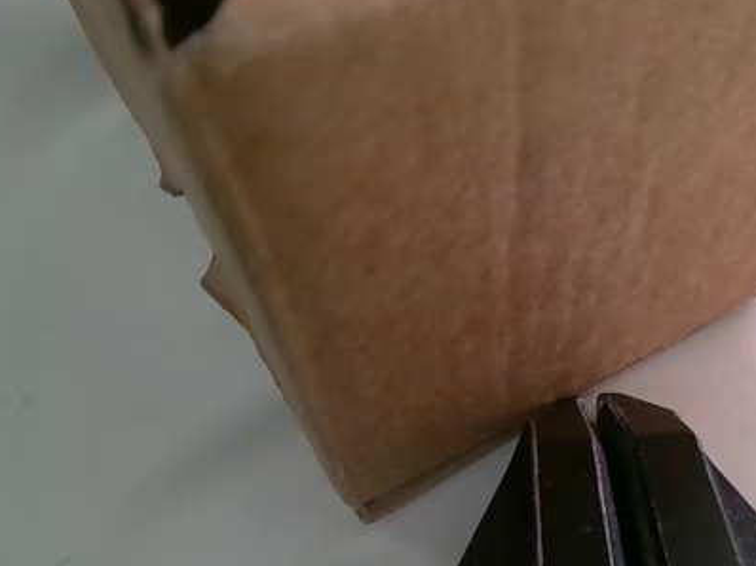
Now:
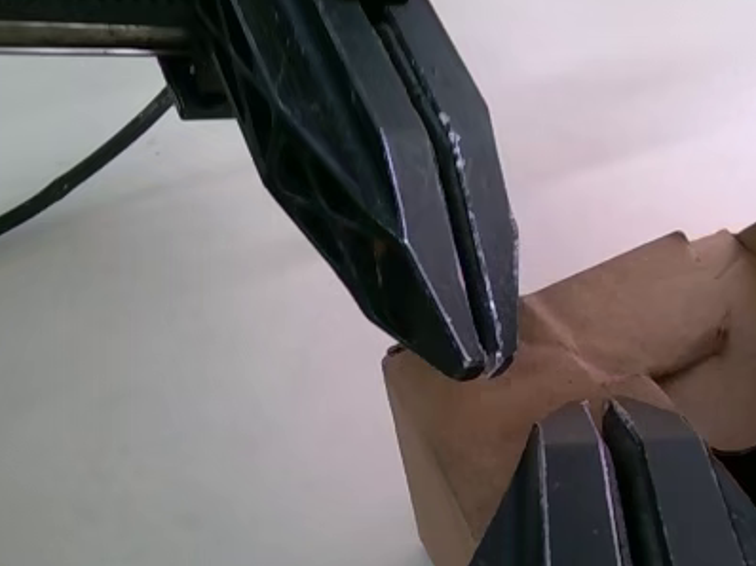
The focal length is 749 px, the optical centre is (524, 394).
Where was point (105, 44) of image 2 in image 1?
out of view
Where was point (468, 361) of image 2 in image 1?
moved
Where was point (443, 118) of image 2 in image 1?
moved
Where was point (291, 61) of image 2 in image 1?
moved
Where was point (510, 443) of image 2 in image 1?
moved
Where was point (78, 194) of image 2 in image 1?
out of view
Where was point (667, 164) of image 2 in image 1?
out of view
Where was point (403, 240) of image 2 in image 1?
moved
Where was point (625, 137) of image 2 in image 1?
out of view
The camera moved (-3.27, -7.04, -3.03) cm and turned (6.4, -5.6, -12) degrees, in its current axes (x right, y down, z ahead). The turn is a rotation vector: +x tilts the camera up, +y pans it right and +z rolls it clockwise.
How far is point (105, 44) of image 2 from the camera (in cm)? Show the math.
Match in image 1: out of view, so can't triangulate
Estimated depth: about 11.6 cm
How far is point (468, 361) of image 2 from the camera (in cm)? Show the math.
Match in image 1: it moved, so can't triangulate
Estimated depth: about 9.6 cm
